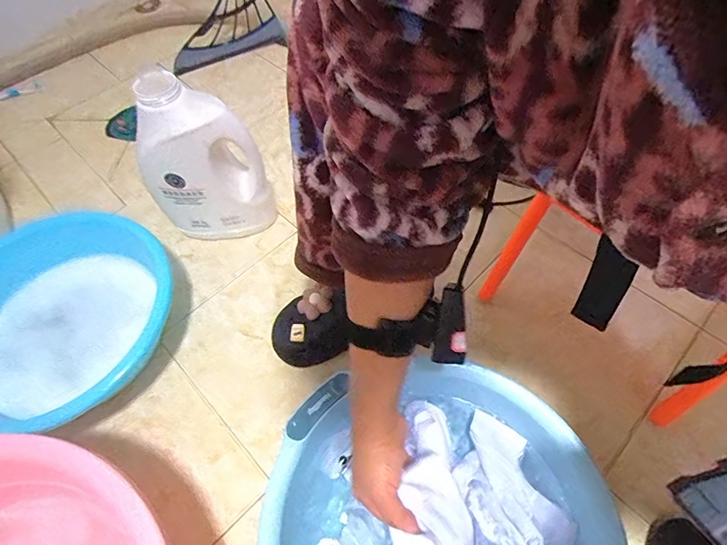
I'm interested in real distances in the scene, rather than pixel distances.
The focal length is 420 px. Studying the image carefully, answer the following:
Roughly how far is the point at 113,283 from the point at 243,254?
227 millimetres

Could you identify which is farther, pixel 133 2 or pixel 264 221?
pixel 133 2

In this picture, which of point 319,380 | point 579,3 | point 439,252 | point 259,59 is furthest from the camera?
point 259,59

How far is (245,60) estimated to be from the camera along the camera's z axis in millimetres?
1136

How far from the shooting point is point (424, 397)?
549 mm

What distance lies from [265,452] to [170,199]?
1.463 ft

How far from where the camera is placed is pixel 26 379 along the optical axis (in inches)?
25.60

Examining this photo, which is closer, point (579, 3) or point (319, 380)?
point (579, 3)

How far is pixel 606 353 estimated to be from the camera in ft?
2.167

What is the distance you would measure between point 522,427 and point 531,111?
0.417 metres

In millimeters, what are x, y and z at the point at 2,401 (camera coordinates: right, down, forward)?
(-538, 192, 623)

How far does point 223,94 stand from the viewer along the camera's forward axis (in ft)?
3.477

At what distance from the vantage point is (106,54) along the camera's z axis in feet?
4.117

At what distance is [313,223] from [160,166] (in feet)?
1.085

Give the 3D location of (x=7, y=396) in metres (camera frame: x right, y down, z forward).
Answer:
(-0.538, 0.187, 0.631)

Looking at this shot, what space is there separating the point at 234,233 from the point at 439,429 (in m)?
0.520

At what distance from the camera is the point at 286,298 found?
0.745 m

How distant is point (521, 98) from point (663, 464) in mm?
607

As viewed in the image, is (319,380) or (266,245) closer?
(319,380)

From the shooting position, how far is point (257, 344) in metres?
0.696

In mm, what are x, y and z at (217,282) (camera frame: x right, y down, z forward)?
(-267, 18, 763)

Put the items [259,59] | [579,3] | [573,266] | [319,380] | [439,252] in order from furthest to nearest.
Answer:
[259,59], [573,266], [319,380], [439,252], [579,3]

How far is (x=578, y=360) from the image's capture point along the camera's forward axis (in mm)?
658
